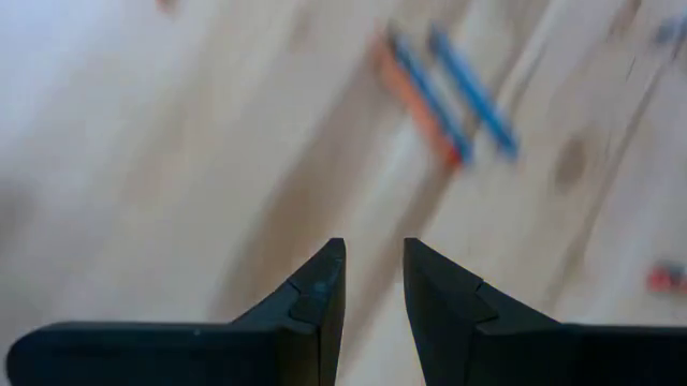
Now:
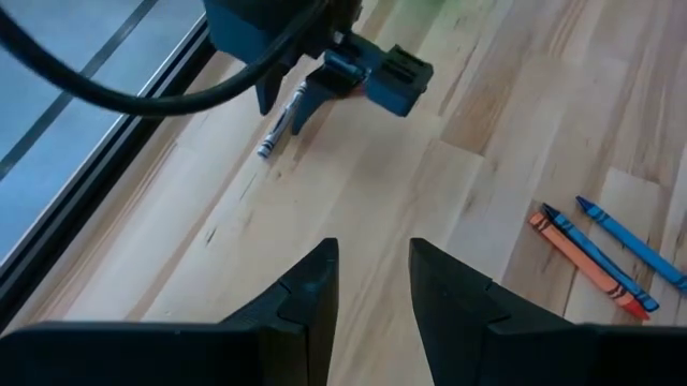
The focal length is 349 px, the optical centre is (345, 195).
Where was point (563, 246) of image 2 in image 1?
[399, 80]
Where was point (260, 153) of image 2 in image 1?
out of view
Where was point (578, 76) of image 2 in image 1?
out of view
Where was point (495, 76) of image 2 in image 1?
out of view
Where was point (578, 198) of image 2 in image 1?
[431, 28]
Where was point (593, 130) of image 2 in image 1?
out of view
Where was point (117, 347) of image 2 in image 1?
on the gripper
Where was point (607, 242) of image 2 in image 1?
[448, 84]
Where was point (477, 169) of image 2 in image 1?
out of view
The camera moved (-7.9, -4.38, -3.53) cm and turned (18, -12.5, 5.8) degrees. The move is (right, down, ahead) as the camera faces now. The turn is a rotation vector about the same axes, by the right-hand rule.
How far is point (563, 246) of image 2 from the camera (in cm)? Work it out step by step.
In image 1: (399, 80)
Lens distortion: small
With the camera's turn undone = (399, 80) rotated by (-18, 12.5, -5.8) degrees = (469, 182)
Disparity in x = 469 − 563 = -94 px
Pixels from centre = 469 − 345 = 124 px
Depth = (focal length × move right − pixels from centre × move ahead) ÷ disparity = (349 × (-7.9) − 124 × (-3.53)) ÷ (-94) = (-2757.1 − (-437.72)) ÷ (-94) = -2319.38 ÷ (-94) = 24.7 cm
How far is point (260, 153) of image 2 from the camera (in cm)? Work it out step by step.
In image 1: out of view, so can't triangulate
Depth ≈ 29.6 cm
